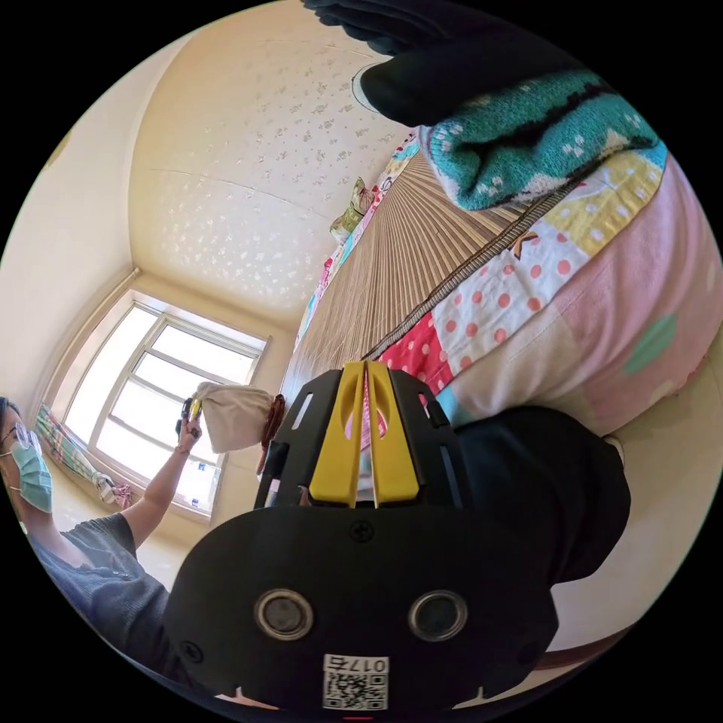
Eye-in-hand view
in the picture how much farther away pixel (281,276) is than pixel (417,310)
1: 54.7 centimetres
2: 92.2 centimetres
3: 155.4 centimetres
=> 3: 155.4 centimetres
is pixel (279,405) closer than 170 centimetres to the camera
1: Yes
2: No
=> 1: Yes
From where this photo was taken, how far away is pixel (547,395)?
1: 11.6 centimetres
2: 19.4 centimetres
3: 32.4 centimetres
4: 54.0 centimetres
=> 1: 11.6 centimetres
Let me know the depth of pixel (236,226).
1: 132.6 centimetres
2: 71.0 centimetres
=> 1: 132.6 centimetres
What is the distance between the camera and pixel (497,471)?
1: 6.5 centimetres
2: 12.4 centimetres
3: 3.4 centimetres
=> 2: 12.4 centimetres
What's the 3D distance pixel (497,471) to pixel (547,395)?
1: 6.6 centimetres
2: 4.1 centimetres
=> 1: 6.6 centimetres
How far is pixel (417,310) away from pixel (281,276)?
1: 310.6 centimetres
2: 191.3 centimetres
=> 2: 191.3 centimetres
